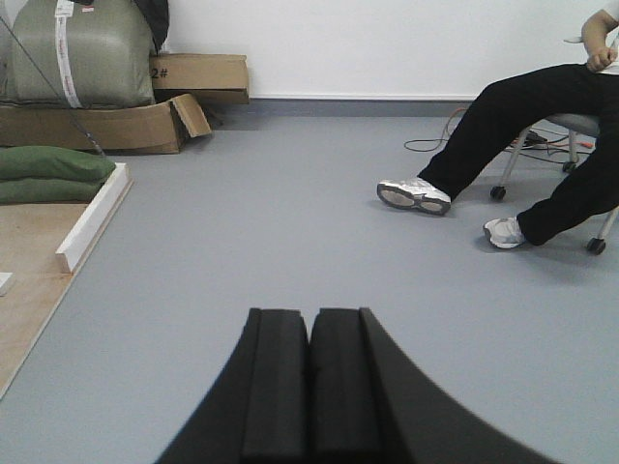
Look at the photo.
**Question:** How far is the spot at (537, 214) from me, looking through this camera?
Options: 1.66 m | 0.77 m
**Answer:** 1.66 m

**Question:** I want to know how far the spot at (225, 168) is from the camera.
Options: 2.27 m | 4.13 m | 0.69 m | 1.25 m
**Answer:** 2.27 m

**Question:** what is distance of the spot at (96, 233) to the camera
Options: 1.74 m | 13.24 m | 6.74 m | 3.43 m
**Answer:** 1.74 m

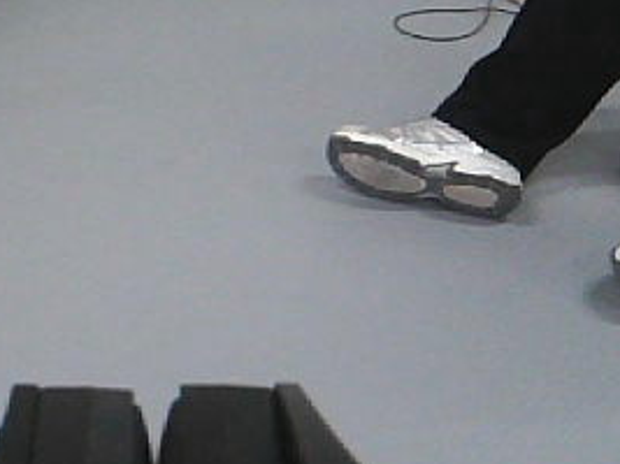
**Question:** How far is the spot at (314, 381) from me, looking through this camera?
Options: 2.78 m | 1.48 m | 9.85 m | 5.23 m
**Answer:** 1.48 m

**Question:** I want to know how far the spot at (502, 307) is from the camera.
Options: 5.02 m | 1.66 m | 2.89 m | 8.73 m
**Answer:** 1.66 m

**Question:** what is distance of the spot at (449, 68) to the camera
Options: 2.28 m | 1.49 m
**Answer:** 2.28 m

